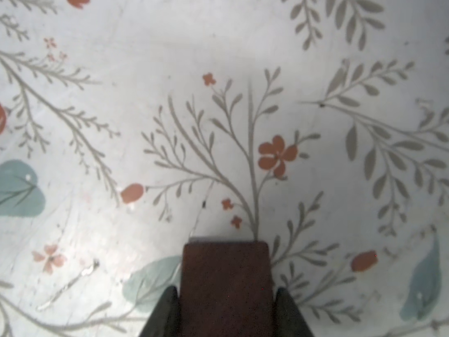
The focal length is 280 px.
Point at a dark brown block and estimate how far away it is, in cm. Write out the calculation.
Pixel: (227, 277)
Edge pixels: (179, 296), (272, 295)
Size in pixels = √((272 - 179)² + (296 - 295)²) = 93 px
Actual size ≈ 3.0 cm
Depth = focal length × actual size / size in pixels = 280 × 3.0 / 93 = 9.0 cm
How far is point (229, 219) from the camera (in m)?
0.10
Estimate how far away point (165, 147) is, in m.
0.09
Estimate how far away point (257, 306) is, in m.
0.09
